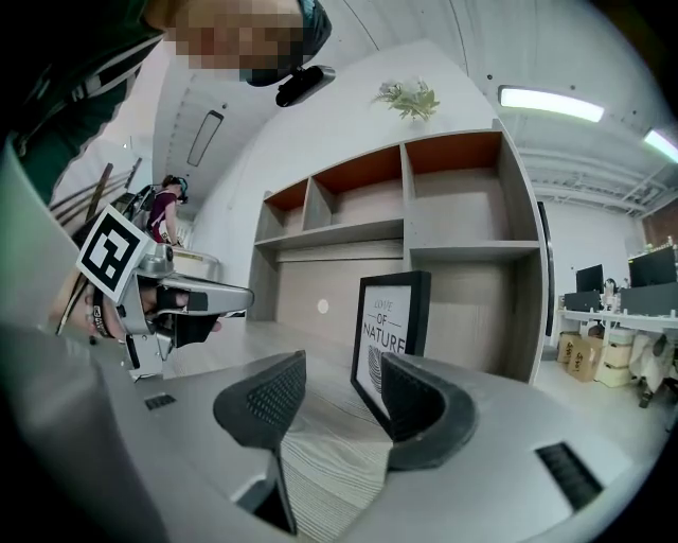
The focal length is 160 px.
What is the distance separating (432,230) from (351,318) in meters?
0.357

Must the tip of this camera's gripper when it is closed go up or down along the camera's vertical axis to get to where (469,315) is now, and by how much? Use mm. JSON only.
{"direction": "down", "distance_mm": 56}

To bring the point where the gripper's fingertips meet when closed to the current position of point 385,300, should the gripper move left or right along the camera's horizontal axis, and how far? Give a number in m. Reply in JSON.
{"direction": "right", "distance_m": 0.067}

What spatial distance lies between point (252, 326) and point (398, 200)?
70.6cm

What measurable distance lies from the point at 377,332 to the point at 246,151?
8.219 feet

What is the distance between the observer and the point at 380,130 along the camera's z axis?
21.62 inches

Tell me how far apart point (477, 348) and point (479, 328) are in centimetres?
5.1

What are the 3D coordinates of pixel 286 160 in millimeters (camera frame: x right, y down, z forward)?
(-368, -737, 920)

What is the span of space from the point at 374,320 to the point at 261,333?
1.466 feet

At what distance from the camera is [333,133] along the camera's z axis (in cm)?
71.5

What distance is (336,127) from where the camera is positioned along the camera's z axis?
710 mm

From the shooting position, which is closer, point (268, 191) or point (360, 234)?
point (360, 234)

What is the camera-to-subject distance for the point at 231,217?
1.325 meters

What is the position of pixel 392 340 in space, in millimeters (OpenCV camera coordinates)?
(63, 87, 185)

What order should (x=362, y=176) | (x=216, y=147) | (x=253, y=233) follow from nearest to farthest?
(x=362, y=176) → (x=253, y=233) → (x=216, y=147)

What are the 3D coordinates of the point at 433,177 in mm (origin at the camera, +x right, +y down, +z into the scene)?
(281, -285, 411)

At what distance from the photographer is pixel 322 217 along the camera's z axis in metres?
0.565

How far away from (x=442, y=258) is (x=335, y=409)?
0.370 metres

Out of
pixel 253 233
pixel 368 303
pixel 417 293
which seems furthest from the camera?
pixel 253 233

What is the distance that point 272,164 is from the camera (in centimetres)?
102.9

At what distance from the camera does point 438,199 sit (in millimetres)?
401

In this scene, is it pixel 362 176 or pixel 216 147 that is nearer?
pixel 362 176

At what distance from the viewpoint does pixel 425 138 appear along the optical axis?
0.304m

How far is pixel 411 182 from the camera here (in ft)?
1.214

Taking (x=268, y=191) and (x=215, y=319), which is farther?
(x=268, y=191)

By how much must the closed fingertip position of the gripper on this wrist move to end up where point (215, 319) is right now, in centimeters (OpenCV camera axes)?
(-14.9, 0.7, 5.8)

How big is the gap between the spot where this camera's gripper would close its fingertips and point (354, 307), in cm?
40.1
